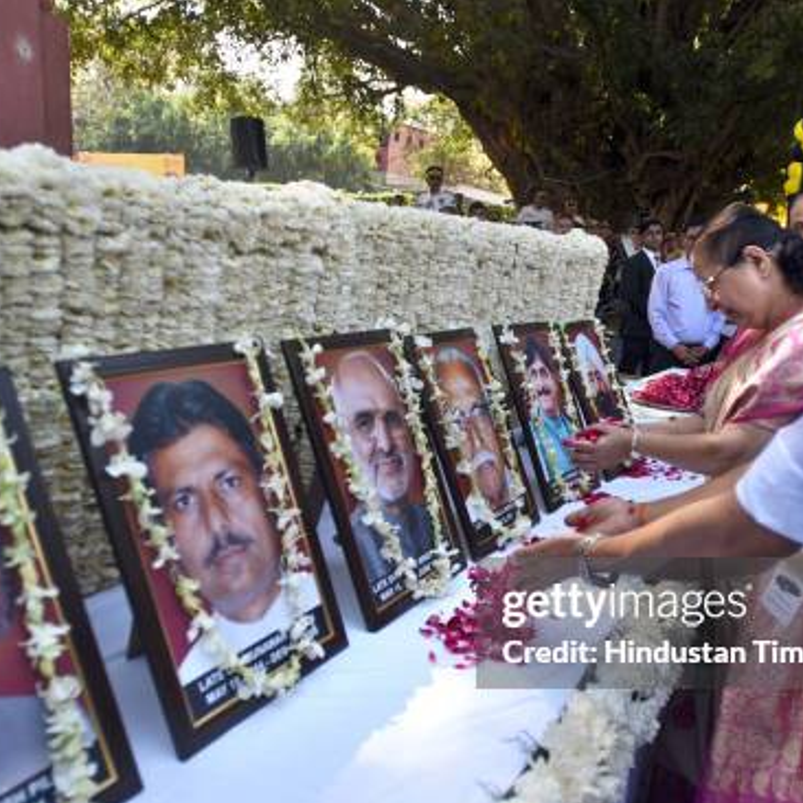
Question: How much further from the camera does the spot at pixel (468, 490) appear to be than the framed portrait at (207, 529)?
A: 0.70 m
B: 1.53 m
Answer: A

Question: How much further from the camera does the spot at pixel (224, 209) appear to be than the spot at pixel (165, 773)?
A: 0.22 m
B: 0.34 m
Answer: B

Question: depth from camera for the garland on portrait at (163, 540)
A: 3.22 m
B: 15.06 m
C: 6.96 m
D: 1.49 m
Answer: D

Question: Would you say the black picture frame at (132, 560) lies more than 3 m from where the camera is?
A: No
B: Yes
Answer: A

Question: What distance is there between the framed portrait at (207, 529) and the black picture frame at (132, 560)?
A: 0.27 m
B: 0.46 m
C: 0.16 m
Answer: C

Question: Camera distance of the spot at pixel (279, 652)?
A: 6.74 m
B: 3.34 m
C: 1.66 m
D: 13.58 m
Answer: C

Question: Report the point-to-point distance between the spot at pixel (165, 773) and the garland on portrait at (163, 540).
A: 0.30 m
B: 0.44 m
Answer: A

